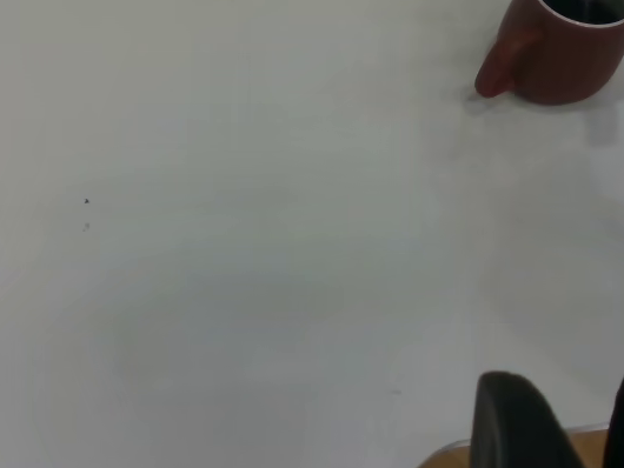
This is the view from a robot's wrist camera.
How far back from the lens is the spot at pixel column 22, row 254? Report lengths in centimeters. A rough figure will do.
51 cm

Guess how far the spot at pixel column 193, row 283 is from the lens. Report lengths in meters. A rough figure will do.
0.50 m

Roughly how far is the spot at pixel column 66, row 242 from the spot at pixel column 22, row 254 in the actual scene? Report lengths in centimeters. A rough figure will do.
3 cm

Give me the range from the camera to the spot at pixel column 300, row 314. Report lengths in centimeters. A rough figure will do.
49 cm

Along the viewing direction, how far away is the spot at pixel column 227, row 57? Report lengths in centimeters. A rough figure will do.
60 cm

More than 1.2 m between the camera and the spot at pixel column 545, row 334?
nope

